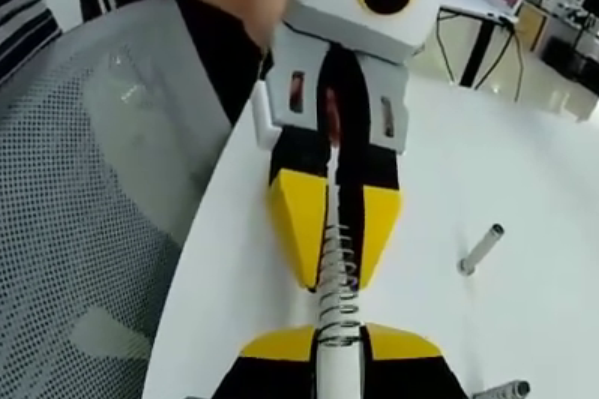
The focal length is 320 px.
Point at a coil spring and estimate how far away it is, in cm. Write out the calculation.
Pixel: (338, 281)
Opposite edges: (319, 285), (358, 285)
Span in pixels = 358 - 319 = 39 px
True span ≈ 1.6 cm
Depth = focal length * true span / span in pixels = 320 * 1.6 / 39 = 13.1 cm
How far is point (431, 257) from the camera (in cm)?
26.4
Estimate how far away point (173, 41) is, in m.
0.258
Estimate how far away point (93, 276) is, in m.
0.178
